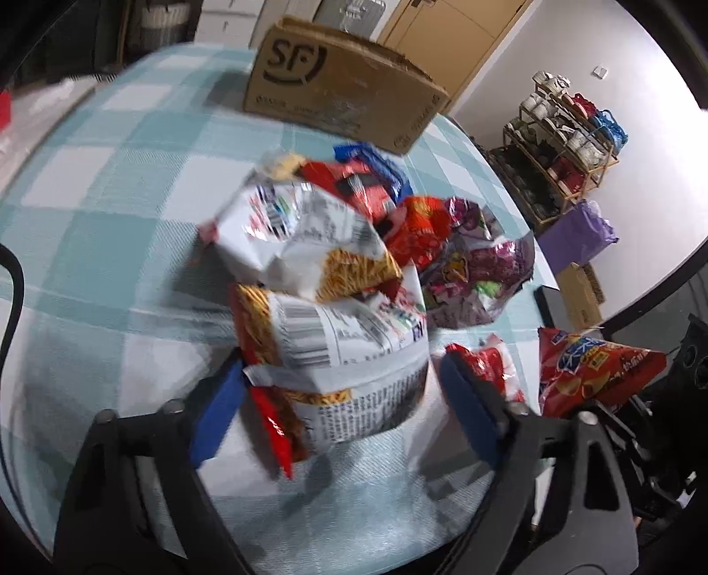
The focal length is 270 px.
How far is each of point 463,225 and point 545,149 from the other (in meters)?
1.751

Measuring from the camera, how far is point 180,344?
11.3cm

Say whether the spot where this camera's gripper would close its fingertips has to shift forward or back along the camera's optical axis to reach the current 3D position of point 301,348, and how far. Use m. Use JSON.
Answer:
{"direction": "back", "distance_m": 0.044}

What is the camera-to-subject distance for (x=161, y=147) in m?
0.170

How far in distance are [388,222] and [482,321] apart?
8.2cm

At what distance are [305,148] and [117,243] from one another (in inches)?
7.34

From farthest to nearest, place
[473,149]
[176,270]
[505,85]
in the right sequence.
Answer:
[505,85], [473,149], [176,270]

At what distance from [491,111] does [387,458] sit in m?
2.608

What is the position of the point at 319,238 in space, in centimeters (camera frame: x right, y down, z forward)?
(-1.1, -1.5, 10.5)

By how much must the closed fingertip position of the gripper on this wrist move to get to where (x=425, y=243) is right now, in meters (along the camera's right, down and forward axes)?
(0.042, -0.053, 0.013)

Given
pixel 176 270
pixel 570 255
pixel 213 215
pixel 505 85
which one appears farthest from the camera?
pixel 505 85

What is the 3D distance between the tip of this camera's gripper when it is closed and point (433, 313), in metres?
0.068

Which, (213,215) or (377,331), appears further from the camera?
(213,215)

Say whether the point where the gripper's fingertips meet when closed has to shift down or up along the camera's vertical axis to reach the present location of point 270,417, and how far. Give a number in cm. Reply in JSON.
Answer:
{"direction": "down", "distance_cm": 2.1}

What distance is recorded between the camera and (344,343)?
3.54 inches

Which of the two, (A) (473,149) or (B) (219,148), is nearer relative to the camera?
(B) (219,148)

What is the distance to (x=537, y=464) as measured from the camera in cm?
4.2

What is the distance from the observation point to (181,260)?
5.33 inches

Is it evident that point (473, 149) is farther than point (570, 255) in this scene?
No

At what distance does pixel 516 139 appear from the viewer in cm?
134.3

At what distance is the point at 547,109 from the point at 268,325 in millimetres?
1892

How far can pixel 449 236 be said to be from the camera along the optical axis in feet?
0.484

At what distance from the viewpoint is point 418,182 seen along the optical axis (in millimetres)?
294

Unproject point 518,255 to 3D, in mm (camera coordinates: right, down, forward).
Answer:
(100, -13, 136)

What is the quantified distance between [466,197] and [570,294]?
1.099 metres

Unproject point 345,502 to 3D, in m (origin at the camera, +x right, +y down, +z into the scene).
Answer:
(-0.001, 0.114, 0.103)

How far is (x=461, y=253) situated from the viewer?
14.8 cm
